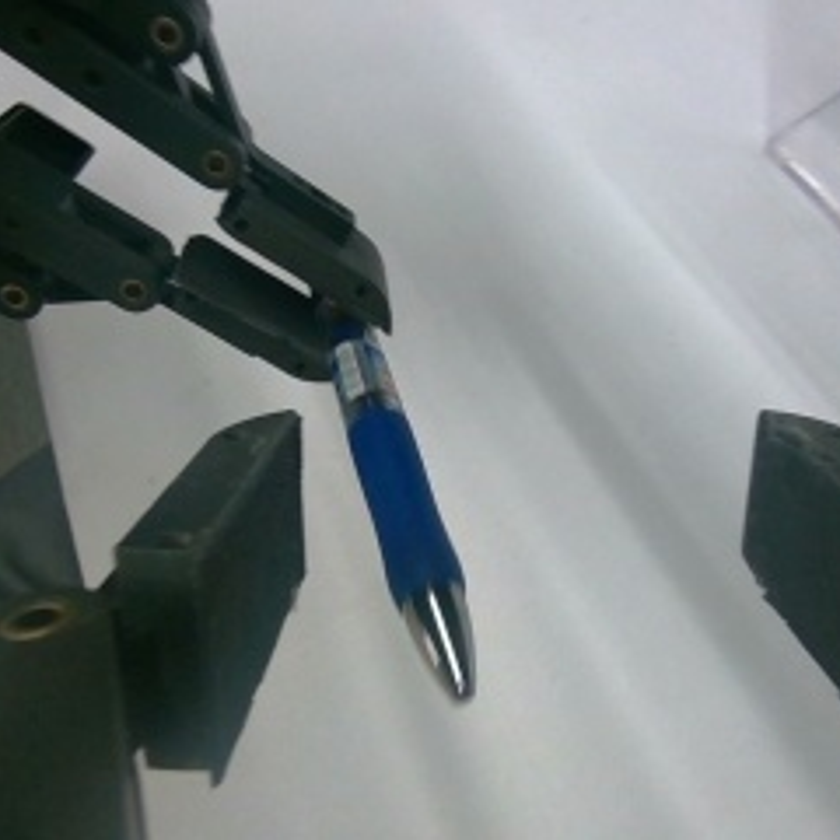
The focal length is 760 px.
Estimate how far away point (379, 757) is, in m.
0.218
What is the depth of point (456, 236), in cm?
27.6
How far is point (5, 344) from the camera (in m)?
1.542
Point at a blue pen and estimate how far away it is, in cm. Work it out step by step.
Pixel: (425, 575)
Endpoints: (373, 516), (433, 496)
Apparent size = sqrt((433 - 373)**2 + (516 - 496)**2) = 63 px
Actual size ~ 1.0 cm
Depth = focal length * actual size / apparent size = 760 * 1.0 / 63 = 12.1 cm
